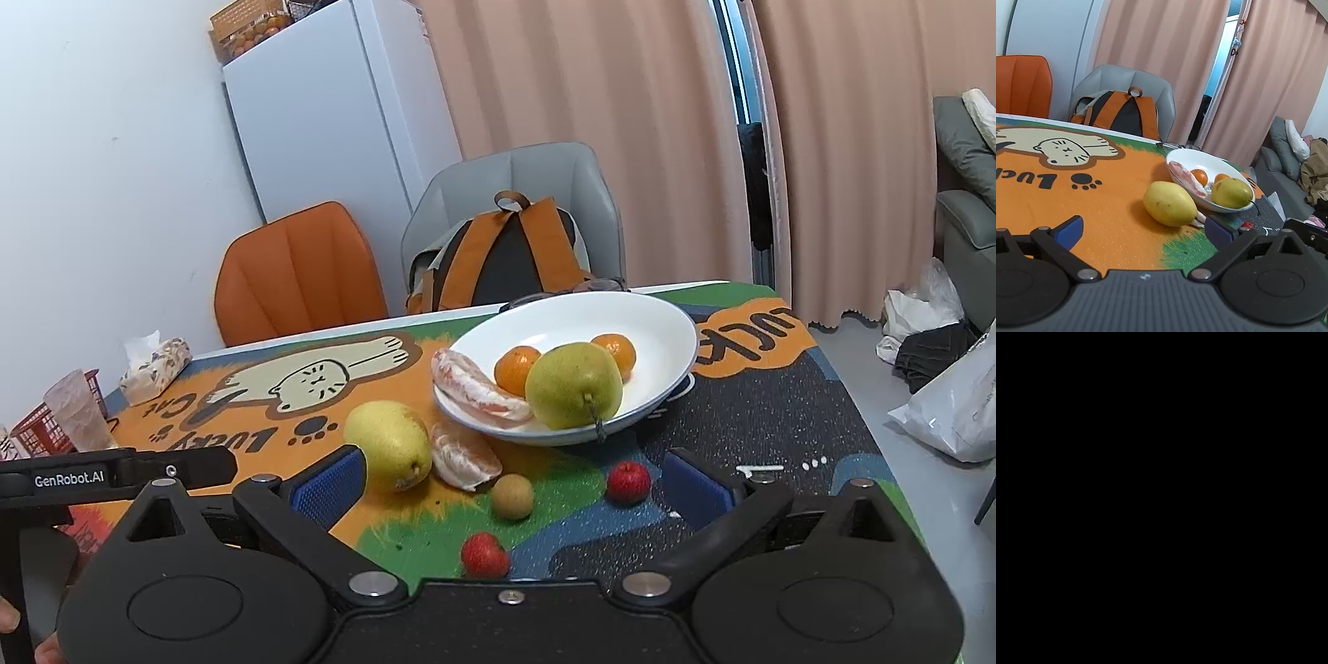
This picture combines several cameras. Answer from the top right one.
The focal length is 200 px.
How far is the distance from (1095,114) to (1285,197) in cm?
169.0

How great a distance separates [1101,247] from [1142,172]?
0.654ft

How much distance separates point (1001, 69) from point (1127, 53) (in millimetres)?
932

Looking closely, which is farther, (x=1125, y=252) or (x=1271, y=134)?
(x=1271, y=134)

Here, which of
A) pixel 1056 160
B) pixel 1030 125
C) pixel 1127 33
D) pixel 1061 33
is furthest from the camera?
pixel 1127 33

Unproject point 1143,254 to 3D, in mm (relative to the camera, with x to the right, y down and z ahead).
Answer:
(-22, 112, 226)

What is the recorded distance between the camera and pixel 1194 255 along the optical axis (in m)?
0.250

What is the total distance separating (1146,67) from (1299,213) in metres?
1.733

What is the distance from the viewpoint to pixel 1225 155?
76.18 inches

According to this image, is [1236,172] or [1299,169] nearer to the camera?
[1236,172]

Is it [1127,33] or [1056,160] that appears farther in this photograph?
[1127,33]

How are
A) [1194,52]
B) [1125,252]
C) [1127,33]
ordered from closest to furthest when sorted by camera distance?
[1125,252], [1127,33], [1194,52]

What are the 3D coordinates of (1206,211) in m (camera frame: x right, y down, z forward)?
(0.084, 0.083, 0.345)

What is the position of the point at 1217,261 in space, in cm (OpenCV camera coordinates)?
(2.3, 3.7, 6.8)

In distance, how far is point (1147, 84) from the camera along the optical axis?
85.1cm

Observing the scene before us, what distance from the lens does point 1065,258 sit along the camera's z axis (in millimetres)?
63

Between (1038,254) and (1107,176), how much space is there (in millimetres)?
267

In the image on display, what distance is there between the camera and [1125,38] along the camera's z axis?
122.4 centimetres

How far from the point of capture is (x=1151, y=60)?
1.356 meters

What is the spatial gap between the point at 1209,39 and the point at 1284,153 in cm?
136.1

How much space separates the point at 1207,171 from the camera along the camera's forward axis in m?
0.456

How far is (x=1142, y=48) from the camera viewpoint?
1.290 m

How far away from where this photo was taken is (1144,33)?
123.0cm
